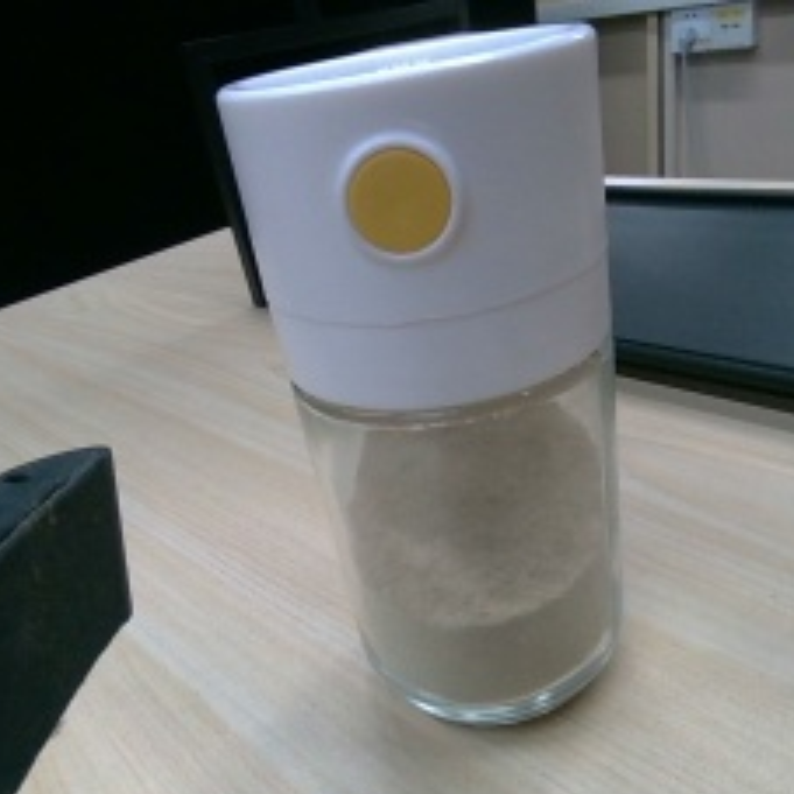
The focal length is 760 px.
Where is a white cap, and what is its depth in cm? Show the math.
Location: (466, 278)
Endpoints: (256, 255), (604, 194)
Apparent size = sqrt((604 - 256)^2 + (255 - 194)^2) = 353 px
Real size: about 5.9 cm
Distance = focal length * real size / apparent size = 760 * 5.9 / 353 = 12.7 cm
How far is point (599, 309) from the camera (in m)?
0.13
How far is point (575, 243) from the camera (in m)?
0.12
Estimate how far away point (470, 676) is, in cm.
15.8
